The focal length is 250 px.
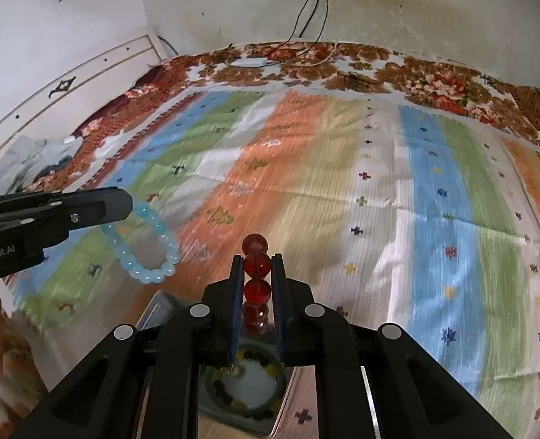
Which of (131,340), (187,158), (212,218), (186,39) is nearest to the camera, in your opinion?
(131,340)

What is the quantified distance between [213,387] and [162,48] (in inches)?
56.10

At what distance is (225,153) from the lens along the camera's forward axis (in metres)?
0.462

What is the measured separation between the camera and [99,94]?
0.767 m

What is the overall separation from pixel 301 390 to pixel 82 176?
638 millimetres

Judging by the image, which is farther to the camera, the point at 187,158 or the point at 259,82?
the point at 259,82

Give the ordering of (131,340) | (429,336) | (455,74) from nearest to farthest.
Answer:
(131,340) < (429,336) < (455,74)

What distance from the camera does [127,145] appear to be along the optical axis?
0.553m

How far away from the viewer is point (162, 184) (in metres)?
0.417

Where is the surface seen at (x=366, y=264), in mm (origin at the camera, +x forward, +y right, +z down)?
(279, 115, 54)

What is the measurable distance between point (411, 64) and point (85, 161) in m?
1.105

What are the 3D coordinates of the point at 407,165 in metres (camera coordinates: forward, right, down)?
(0.380, 0.241, -0.091)

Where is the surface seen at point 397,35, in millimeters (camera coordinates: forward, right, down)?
(665, 504, -696)

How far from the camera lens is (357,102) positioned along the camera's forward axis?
564mm

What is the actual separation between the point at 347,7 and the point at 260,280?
1035mm

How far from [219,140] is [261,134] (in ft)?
0.300

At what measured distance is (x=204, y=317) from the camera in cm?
7.5

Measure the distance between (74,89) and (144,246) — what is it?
0.894 metres

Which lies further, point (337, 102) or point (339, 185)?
point (337, 102)

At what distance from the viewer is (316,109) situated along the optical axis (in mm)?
548

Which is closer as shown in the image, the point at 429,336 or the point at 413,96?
the point at 429,336

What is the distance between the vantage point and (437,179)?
1.162 ft

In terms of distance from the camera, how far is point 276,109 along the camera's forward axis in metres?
0.565
